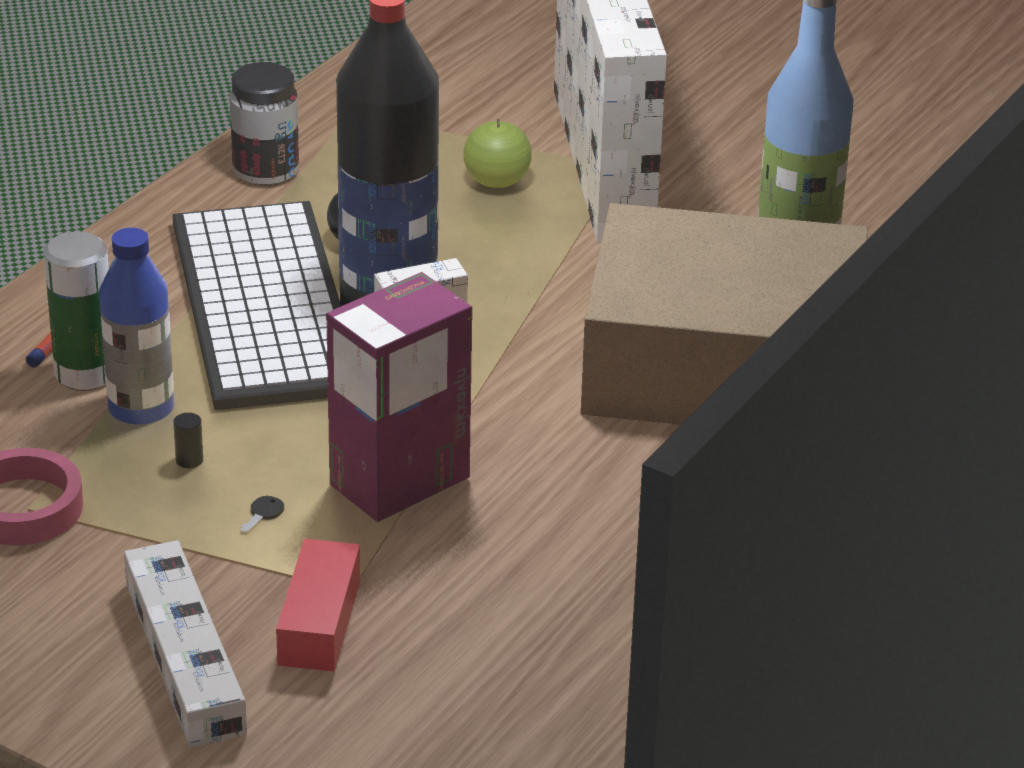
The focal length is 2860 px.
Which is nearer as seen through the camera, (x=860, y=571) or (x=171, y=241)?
(x=860, y=571)

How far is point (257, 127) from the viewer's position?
8.857ft

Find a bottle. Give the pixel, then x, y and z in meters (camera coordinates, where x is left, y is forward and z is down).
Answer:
(136,333), at (0.311, 2.371, -0.042)

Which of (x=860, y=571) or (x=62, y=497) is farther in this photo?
(x=62, y=497)

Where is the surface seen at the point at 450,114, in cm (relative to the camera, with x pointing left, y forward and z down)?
(6.2, 286.2, -27.0)

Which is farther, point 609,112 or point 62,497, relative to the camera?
point 609,112

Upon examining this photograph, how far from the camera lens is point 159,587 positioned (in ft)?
7.21

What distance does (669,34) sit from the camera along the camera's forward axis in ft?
9.86

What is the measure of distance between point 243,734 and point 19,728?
166mm

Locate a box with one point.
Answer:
(693,302)

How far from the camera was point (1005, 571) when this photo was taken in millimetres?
2249

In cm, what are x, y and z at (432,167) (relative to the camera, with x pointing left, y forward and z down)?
(6.9, 247.2, -18.7)

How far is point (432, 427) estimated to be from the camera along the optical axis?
7.585ft

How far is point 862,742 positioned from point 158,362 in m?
0.70

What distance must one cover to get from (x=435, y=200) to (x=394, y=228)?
0.154ft

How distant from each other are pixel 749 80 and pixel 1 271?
1600mm

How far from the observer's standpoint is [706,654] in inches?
67.76

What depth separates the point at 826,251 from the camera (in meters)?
2.49

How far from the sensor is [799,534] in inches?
70.66
